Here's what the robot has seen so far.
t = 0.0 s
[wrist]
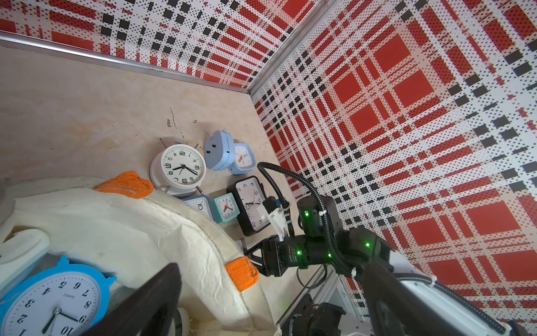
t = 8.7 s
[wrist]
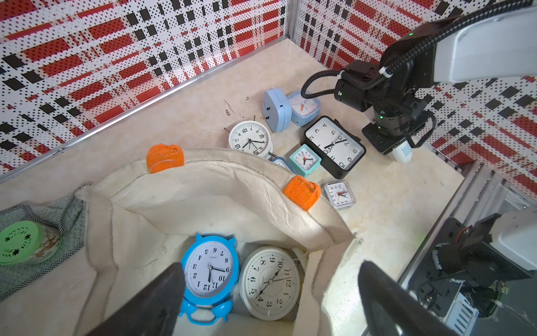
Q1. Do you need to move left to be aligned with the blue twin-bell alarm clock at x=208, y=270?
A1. yes

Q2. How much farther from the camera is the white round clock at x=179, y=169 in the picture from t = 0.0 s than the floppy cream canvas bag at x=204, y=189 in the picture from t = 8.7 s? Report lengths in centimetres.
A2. 16.1 cm

